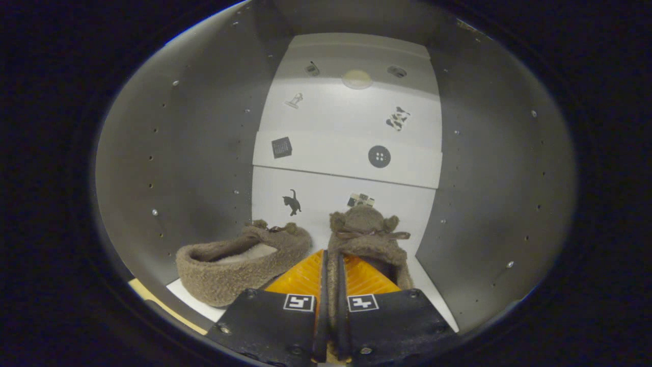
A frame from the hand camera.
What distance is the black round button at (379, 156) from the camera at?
252 mm.

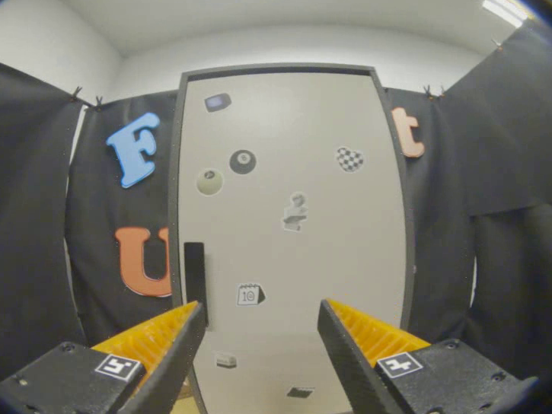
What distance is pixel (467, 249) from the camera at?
829 mm.

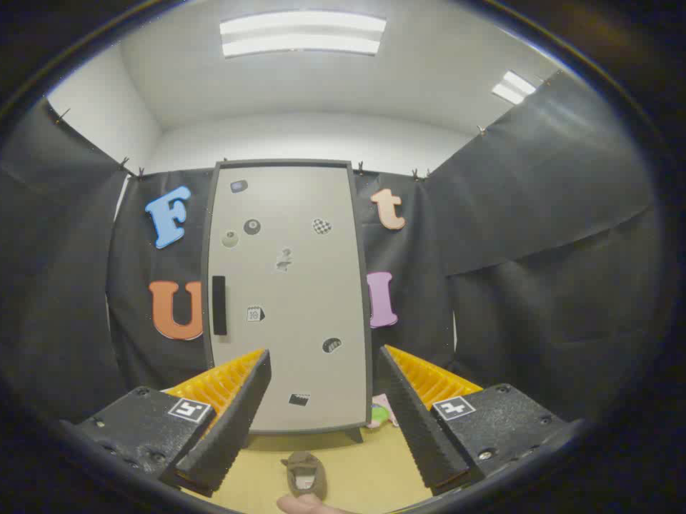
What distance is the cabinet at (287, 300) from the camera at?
472 mm.

